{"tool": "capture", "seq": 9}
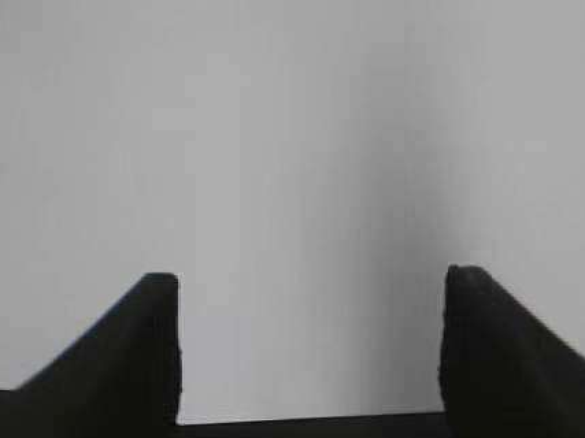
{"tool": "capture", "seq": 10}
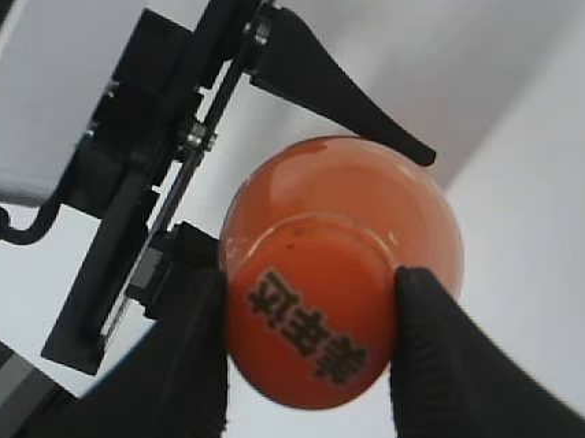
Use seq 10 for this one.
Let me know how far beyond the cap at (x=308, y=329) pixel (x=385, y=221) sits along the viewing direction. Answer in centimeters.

3.4 centimeters

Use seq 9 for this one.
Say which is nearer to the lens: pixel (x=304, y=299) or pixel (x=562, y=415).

pixel (x=562, y=415)

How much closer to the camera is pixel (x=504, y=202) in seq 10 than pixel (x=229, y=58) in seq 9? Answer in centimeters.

11.3 centimeters

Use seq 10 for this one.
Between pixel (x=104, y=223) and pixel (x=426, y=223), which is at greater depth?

pixel (x=104, y=223)

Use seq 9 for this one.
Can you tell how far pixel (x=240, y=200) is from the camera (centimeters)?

42.3 centimeters

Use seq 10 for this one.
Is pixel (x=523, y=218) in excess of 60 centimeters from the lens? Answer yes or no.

no

